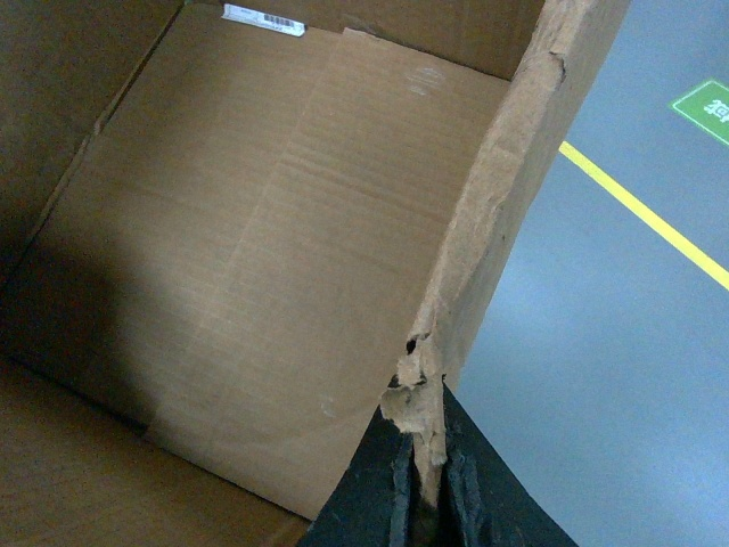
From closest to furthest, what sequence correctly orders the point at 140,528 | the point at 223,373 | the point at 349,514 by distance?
the point at 349,514 → the point at 140,528 → the point at 223,373

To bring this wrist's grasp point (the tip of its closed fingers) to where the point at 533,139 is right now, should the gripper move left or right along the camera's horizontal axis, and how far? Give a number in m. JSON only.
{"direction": "right", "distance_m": 0.024}

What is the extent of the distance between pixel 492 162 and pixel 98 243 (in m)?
0.292

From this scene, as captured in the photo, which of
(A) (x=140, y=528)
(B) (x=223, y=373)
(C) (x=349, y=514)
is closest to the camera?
(C) (x=349, y=514)

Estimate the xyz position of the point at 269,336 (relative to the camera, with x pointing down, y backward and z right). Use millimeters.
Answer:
(31, -271, -61)

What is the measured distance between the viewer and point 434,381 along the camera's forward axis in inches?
3.12

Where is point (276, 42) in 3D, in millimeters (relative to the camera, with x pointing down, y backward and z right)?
(-177, -332, -70)

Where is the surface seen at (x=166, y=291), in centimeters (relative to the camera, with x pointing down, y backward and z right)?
(0.4, -28.6, -12.8)

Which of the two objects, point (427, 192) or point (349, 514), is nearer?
point (349, 514)

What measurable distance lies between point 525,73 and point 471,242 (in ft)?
0.153

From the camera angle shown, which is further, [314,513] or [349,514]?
[314,513]

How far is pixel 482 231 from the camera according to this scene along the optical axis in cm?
8.4

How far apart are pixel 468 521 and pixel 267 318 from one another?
0.740 ft

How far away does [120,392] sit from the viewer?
0.272 m

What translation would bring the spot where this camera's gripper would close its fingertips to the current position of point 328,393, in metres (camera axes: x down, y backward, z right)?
(0.039, -0.159, -0.034)

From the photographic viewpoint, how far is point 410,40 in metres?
0.309

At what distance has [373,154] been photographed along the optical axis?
0.299 m

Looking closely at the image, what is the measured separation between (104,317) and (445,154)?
239mm

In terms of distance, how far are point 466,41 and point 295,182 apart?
0.465ft

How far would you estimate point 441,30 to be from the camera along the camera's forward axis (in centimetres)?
29.1

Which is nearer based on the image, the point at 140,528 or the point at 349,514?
the point at 349,514

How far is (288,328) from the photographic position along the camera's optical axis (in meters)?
0.271

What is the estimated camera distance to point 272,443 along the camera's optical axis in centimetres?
25.5

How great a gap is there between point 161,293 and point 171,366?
0.154ft

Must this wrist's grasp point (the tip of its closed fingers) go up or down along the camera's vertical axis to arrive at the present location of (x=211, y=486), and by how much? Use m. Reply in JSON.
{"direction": "down", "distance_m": 0.083}

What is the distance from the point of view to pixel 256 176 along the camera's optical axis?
0.303 m

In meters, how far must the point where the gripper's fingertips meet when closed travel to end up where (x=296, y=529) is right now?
0.168
